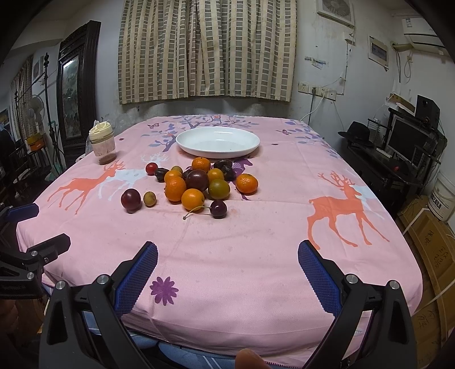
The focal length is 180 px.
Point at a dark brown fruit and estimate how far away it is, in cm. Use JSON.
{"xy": [198, 178], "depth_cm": 29.9}
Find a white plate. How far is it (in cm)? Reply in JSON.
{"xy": [213, 142], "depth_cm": 55.6}
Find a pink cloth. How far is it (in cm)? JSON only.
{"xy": [237, 288], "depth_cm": 17.1}
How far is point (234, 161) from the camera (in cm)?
45.4
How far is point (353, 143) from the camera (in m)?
1.12
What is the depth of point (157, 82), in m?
1.13
